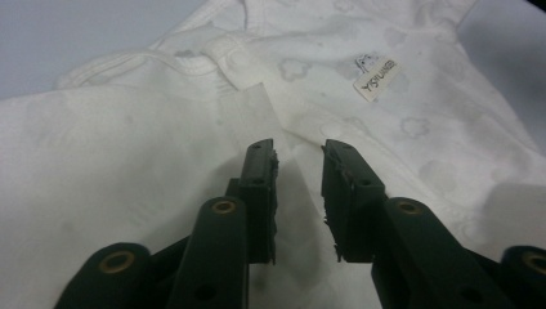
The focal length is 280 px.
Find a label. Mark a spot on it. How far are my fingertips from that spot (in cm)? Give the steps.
Where the fingertips would meet: at (298, 171), depth: about 11.2 cm
Label: at (372, 83), depth: about 15.5 cm
Forward = object depth - fingertip depth = 15.5 - 11.2 = 4.3 cm
Right of the fingertips: about 4.6 cm
Down from the fingertips: about -4.7 cm
Straight-line distance = sqrt(forward^2 + right^2 + down^2) = sqrt(4.3^2 + 4.6^2 + (-4.7)^2) = 7.9 cm
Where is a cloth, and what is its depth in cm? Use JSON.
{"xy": [124, 144], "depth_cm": 9.2}
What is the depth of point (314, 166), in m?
0.107
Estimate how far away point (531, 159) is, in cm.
12.8
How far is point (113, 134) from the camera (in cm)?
9.2
